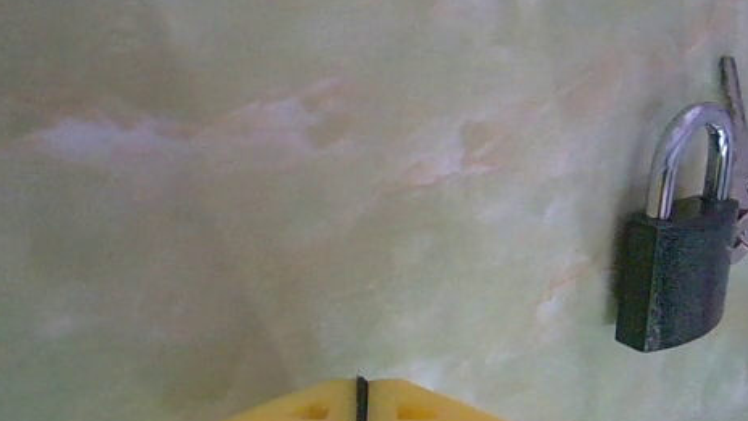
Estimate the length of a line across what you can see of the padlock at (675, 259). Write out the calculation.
Real span ≈ 5.2 cm
Edge pixels: (662, 349), (699, 103)
Span in the image = √((699 − 662)² + (349 − 103)²) = 249 px
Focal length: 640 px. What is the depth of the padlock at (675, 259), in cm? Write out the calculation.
Depth = focal length × real span / span in the image = 640 × 5.2 / 249 = 13.4 cm
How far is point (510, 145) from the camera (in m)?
0.11
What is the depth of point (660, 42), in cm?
13.0
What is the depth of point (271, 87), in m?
0.09
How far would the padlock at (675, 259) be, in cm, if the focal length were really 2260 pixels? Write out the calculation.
Depth = focal length × real span / span in the image = 2260 × 5.2 / 249 = 47.2 cm
